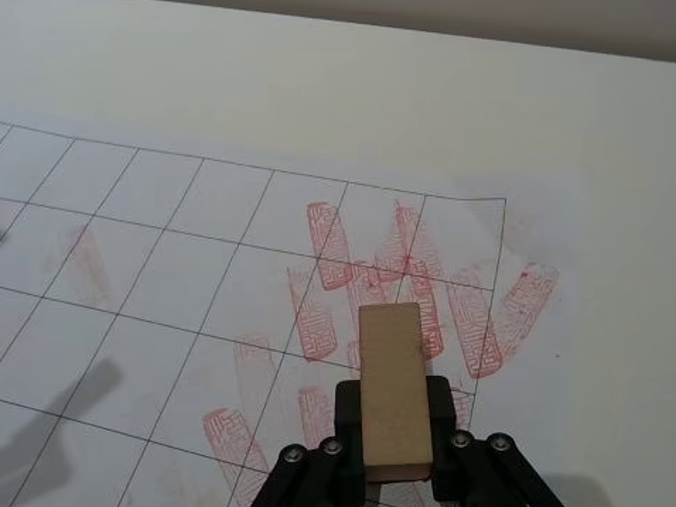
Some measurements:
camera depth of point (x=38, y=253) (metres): 0.234
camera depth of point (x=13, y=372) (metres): 0.210
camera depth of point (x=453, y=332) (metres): 0.196
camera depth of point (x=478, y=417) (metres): 0.181
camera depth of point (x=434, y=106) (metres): 0.241
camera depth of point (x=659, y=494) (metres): 0.163
